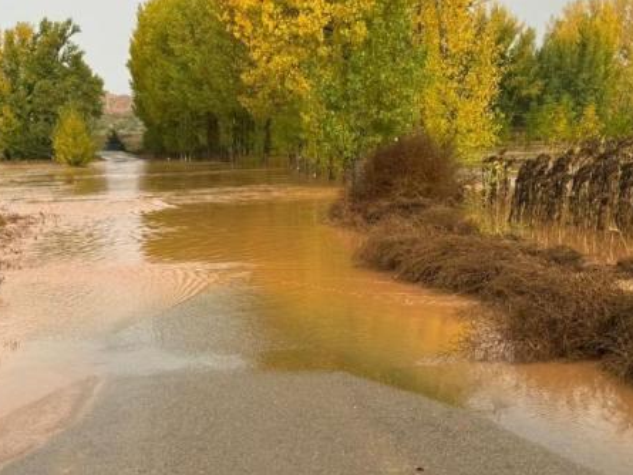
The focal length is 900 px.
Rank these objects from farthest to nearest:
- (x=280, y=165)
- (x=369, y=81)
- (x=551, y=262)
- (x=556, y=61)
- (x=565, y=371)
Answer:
1. (x=556, y=61)
2. (x=280, y=165)
3. (x=369, y=81)
4. (x=551, y=262)
5. (x=565, y=371)

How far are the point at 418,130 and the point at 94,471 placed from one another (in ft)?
53.5

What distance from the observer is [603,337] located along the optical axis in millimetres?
7911

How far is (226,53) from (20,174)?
53.6 feet

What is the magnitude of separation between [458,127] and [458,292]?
56.7ft

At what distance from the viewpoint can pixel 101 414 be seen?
6.37m

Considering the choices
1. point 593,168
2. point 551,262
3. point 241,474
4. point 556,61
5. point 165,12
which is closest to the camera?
point 241,474

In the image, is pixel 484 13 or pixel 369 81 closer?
pixel 369 81

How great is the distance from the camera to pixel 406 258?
1234 centimetres

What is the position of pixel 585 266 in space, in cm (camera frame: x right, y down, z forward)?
(324, 37, 1140)

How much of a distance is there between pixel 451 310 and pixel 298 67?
2036 centimetres

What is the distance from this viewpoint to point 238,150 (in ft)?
171

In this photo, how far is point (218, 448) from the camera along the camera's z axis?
5.59 meters

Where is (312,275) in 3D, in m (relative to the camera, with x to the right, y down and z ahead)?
(-0.07, 0.54, 12.75)

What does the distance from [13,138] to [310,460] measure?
244 ft

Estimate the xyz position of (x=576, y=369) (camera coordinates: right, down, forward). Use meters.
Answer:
(2.13, 1.10, 7.65)

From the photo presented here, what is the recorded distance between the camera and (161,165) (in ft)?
188

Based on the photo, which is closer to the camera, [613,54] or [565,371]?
[565,371]

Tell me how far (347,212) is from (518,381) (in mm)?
11599

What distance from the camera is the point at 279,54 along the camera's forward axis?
29.2m

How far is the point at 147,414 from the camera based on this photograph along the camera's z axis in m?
6.33

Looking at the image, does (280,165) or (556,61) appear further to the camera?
(556,61)

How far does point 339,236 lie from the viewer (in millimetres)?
16880
